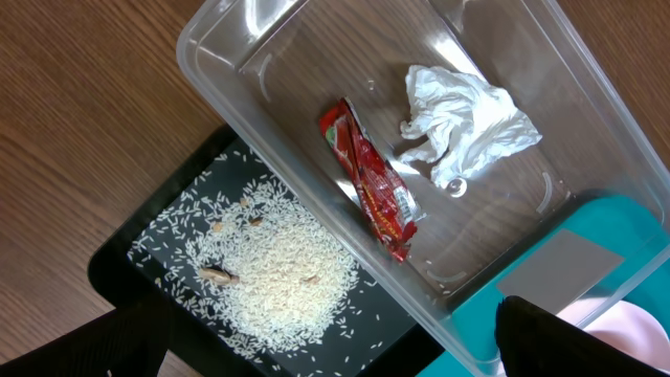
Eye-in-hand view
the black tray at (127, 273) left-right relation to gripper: Left
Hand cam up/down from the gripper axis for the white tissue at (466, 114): Up
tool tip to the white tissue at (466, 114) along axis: 0.174 m
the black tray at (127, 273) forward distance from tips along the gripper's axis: 0.169 m
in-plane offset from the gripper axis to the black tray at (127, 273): 0.190 m to the left and 0.130 m down
